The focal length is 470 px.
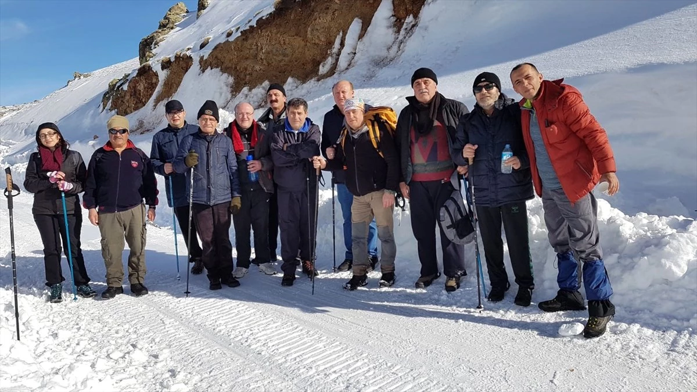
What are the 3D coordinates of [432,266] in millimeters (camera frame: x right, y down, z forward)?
(971, 813, 5453)

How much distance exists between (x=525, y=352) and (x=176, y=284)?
4448mm

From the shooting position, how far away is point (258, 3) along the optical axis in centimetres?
2716

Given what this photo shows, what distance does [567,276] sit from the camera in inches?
174

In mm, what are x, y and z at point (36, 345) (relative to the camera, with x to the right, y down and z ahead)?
(-2744, 1312, 4145)

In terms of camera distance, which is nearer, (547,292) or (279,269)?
(547,292)

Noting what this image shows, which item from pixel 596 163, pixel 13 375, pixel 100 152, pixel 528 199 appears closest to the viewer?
pixel 13 375

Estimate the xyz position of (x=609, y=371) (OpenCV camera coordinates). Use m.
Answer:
(1.85, 1.24, 3.34)

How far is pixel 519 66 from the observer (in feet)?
13.5

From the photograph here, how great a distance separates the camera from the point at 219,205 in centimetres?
605

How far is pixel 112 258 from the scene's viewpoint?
19.0 ft

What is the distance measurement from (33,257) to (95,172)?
10.9 feet

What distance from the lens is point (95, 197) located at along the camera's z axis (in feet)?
19.0

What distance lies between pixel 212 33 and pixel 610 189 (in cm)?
2586

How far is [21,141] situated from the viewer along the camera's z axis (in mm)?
35750

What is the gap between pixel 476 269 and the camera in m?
5.17

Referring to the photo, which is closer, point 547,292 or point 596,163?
point 596,163

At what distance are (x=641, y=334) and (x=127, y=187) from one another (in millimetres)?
5597

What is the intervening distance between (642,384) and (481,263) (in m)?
2.45

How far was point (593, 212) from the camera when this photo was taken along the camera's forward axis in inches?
160

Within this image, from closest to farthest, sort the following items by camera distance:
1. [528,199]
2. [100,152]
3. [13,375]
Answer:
[13,375]
[528,199]
[100,152]

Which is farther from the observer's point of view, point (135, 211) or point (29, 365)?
point (135, 211)

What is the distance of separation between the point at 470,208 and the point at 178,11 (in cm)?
4218
